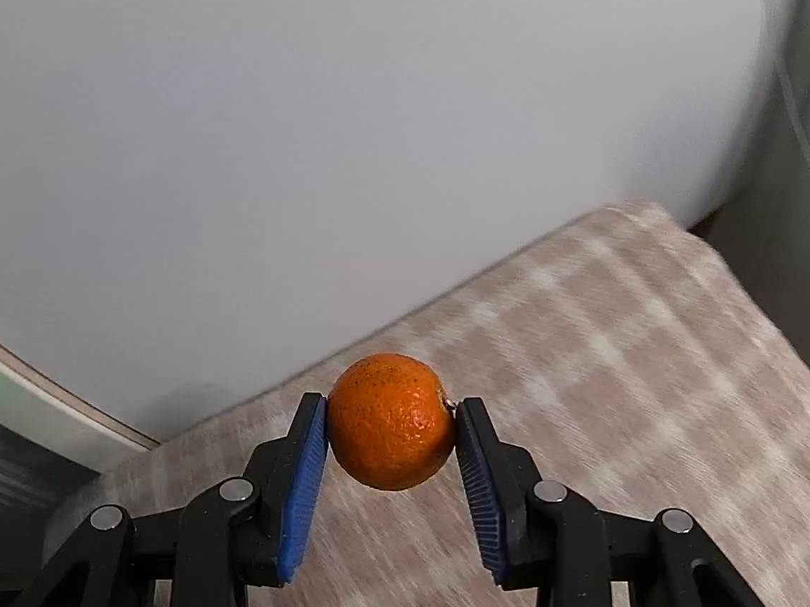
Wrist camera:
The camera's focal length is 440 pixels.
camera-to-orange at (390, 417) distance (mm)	106
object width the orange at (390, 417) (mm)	33
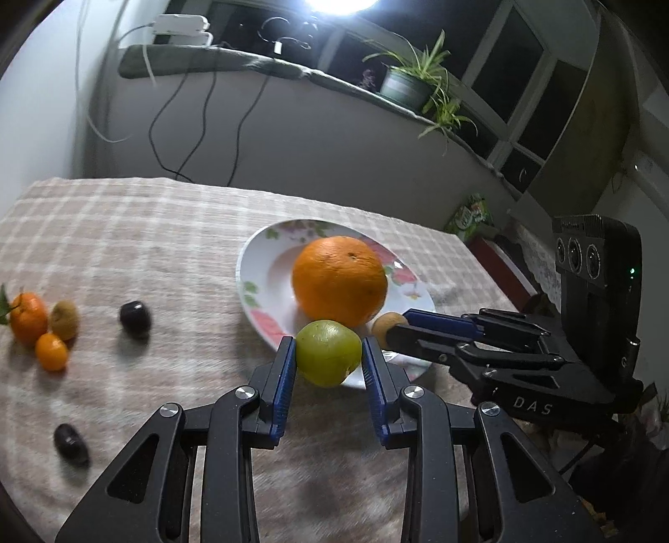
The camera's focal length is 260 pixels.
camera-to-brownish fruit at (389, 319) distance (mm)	164
